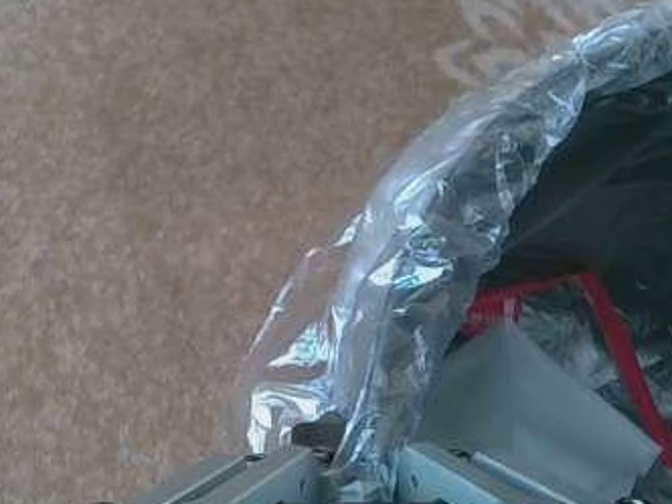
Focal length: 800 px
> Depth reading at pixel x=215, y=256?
0.517 meters
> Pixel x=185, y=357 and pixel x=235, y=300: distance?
0.049 meters
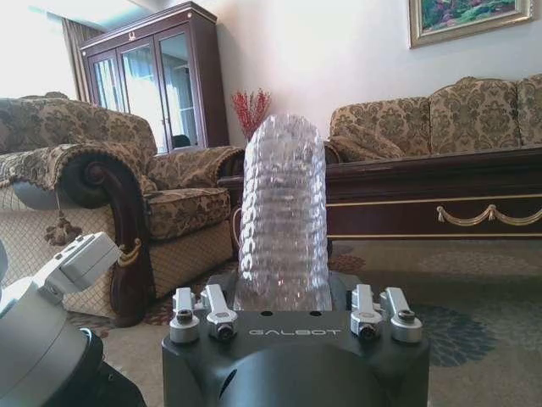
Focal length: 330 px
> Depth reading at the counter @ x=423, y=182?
0.830 meters
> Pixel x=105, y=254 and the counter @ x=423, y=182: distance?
0.784 meters
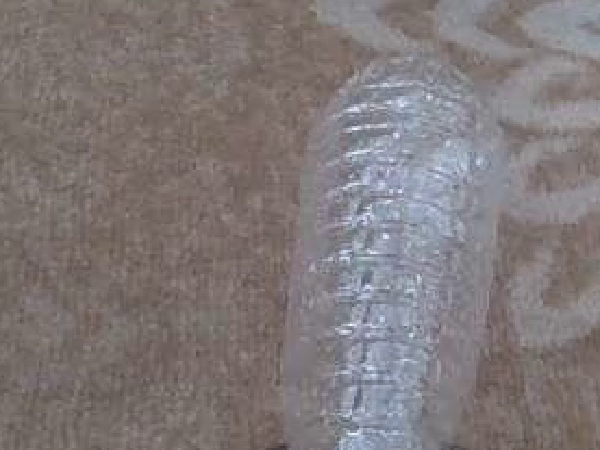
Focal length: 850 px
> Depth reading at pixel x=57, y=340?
0.258 meters
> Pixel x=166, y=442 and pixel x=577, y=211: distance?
0.174 meters
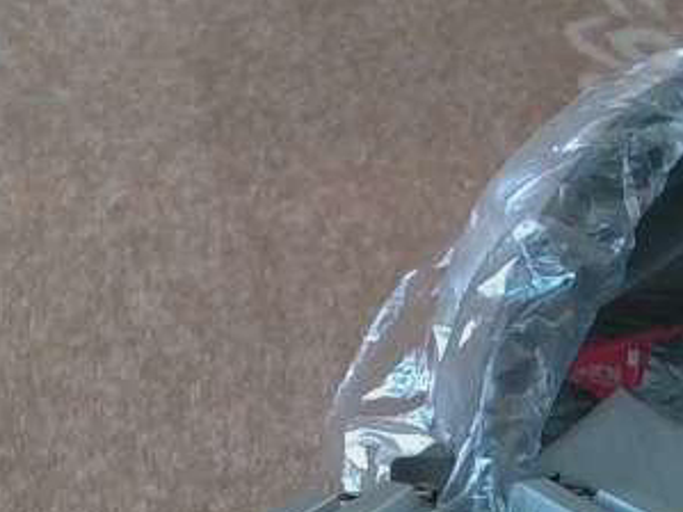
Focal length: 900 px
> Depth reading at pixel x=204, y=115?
0.558 meters
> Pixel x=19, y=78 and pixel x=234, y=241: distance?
0.165 meters
